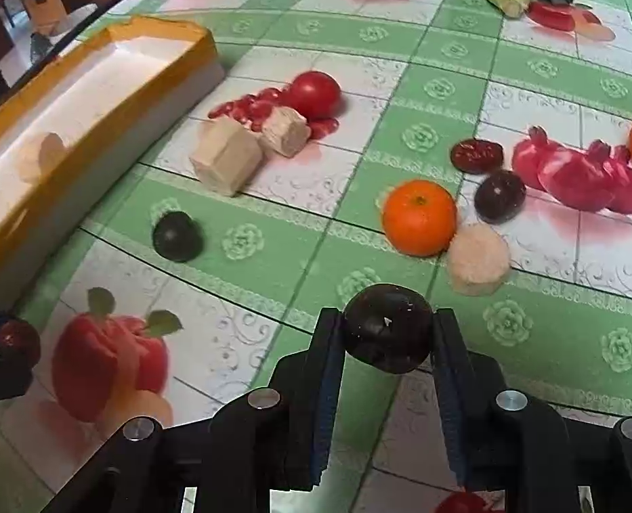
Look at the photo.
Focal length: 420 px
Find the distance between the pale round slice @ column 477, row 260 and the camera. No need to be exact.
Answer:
7in
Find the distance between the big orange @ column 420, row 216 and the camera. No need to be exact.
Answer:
7in
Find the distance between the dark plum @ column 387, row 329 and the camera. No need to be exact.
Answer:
4in
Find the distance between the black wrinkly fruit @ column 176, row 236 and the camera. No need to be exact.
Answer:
8in
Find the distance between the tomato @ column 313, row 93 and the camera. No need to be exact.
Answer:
9in
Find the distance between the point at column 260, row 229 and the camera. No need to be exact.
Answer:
9in
